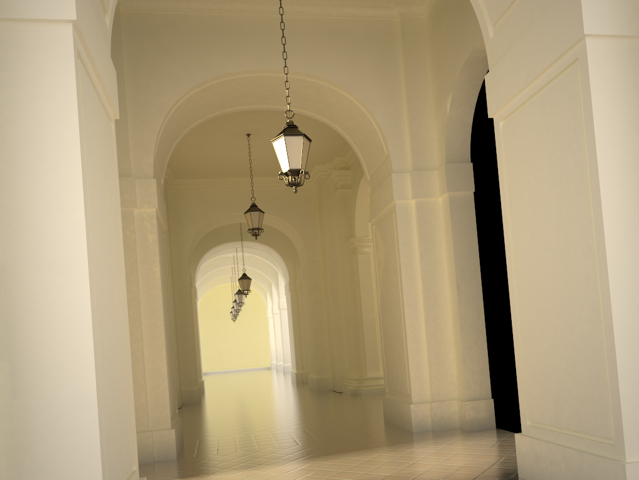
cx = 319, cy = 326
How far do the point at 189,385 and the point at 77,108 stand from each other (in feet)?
43.4

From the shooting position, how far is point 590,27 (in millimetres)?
4040

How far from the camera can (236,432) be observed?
970 cm

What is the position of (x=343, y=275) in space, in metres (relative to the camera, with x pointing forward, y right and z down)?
(15.69, 0.69, -1.47)

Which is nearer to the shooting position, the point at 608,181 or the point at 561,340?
the point at 608,181

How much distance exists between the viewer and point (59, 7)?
3.38m

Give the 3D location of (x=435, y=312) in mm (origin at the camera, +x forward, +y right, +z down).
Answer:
(8425, 1794, -223)

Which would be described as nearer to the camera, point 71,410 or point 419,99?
point 71,410

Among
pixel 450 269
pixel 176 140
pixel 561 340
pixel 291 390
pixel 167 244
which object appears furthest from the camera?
pixel 291 390

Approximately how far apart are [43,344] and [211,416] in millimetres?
9409

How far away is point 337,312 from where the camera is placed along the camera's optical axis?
15.9m

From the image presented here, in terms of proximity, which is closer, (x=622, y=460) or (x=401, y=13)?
(x=622, y=460)

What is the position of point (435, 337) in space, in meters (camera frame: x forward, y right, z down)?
(8.41, 1.78, 0.16)

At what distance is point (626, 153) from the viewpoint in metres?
4.09

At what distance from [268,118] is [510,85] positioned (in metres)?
8.19

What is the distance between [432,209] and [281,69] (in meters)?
3.11

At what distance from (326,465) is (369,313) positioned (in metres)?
8.74

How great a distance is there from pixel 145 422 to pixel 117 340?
3.74 metres

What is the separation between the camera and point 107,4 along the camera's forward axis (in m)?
4.58

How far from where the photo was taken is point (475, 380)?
8.17m

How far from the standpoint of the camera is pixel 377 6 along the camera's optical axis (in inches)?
333

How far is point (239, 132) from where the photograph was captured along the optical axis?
1294 centimetres

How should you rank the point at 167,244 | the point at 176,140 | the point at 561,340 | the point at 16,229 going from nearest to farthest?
the point at 16,229
the point at 561,340
the point at 176,140
the point at 167,244
